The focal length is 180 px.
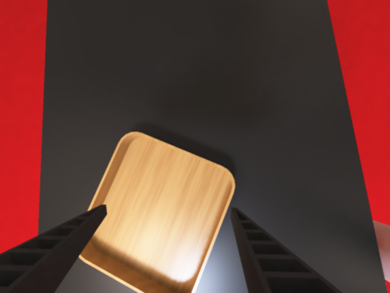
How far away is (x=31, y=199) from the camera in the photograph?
122.1 centimetres

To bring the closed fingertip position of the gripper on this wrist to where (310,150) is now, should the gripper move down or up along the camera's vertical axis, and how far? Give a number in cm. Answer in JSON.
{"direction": "up", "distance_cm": 4.3}

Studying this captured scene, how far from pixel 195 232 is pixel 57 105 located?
0.326 meters

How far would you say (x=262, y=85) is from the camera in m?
0.285

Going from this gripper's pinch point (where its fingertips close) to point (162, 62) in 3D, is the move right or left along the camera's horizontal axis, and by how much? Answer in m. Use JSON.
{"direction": "left", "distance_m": 0.036}

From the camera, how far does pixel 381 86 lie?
3.514ft

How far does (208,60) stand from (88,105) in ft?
0.734

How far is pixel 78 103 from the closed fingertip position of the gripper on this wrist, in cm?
28.8

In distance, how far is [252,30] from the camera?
11.77 inches

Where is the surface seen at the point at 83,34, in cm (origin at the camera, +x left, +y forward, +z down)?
(21.1, 33.5, -21.2)

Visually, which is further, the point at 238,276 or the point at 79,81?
the point at 79,81

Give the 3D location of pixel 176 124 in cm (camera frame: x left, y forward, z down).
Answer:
(3.1, 29.2, -3.6)

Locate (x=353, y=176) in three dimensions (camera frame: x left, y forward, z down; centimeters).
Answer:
(-22.6, 25.4, 4.3)

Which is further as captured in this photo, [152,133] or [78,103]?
[78,103]

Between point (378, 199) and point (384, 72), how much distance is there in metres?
0.761

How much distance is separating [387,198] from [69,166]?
58.37 inches

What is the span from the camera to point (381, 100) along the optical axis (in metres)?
1.061

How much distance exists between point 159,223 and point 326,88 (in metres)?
0.330

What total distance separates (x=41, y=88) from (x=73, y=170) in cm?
147.5

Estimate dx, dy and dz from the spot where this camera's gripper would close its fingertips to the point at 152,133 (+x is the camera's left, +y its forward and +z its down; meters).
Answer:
(0.050, 0.156, -0.071)

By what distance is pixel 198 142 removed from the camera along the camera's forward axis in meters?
0.284

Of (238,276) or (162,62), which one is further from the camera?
(162,62)

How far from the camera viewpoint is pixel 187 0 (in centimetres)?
32.0

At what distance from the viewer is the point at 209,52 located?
30.2 centimetres

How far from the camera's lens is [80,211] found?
291 mm
